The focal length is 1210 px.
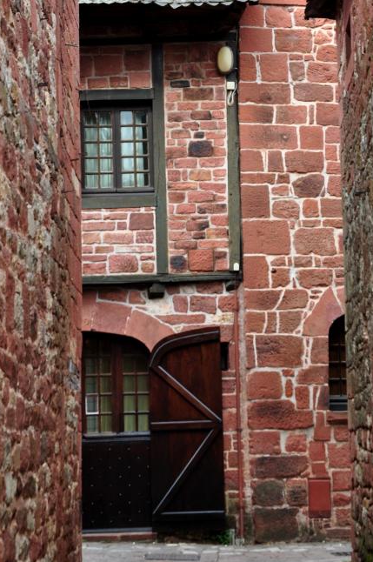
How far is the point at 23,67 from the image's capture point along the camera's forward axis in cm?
639

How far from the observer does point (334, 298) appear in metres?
12.6

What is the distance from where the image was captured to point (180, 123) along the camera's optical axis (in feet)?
41.7

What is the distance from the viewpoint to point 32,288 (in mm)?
6636

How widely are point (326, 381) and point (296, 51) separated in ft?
11.6

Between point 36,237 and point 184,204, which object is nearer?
point 36,237

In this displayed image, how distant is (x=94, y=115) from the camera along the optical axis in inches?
506

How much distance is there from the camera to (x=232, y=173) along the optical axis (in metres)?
12.7

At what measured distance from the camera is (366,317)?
8.37 metres

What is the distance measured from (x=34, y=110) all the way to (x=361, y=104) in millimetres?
2565

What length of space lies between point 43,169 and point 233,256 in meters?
5.60

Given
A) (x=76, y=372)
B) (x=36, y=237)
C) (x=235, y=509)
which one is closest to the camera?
(x=36, y=237)

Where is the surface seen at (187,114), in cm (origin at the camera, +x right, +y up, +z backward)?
(1, 175, -1271)

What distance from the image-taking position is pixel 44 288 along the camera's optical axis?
23.4 ft

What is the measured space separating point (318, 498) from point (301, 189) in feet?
10.5

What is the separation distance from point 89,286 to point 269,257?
1880mm

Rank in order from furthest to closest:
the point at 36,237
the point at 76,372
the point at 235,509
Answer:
1. the point at 235,509
2. the point at 76,372
3. the point at 36,237

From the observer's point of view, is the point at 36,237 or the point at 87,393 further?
the point at 87,393

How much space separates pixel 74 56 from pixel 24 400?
3675 millimetres

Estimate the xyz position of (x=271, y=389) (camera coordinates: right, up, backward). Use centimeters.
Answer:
(88, -111, -1247)

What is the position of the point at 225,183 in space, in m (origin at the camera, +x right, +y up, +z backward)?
(0.41, 1.02, -12.65)

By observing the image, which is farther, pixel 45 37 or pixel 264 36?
pixel 264 36

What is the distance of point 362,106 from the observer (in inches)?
324
